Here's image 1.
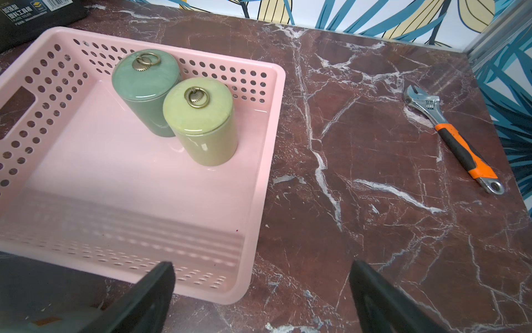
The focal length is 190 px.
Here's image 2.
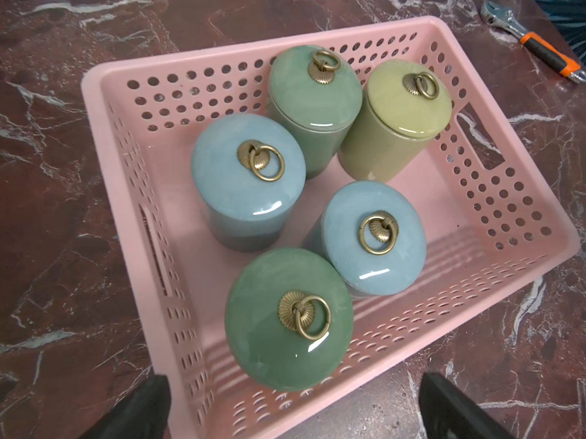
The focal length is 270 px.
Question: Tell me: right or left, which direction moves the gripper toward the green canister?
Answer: Right.

